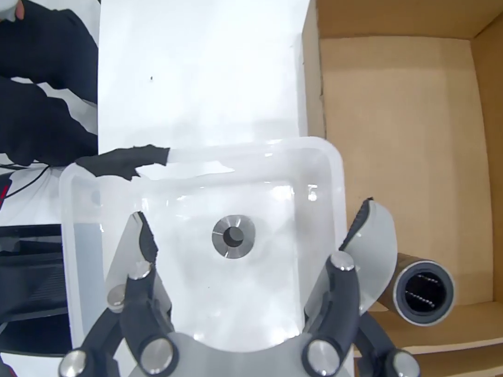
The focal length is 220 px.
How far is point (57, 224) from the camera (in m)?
0.49
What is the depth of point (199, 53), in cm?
25.3
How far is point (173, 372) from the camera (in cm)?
5.4
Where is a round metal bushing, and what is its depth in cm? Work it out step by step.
Pixel: (233, 233)
Endpoints: (212, 236), (255, 236)
Span in pixels = 255 - 212 = 43 px
True span ≈ 3.8 cm
Distance from the camera = focal length · true span / span in pixels = 220 · 3.8 / 43 = 19.4 cm
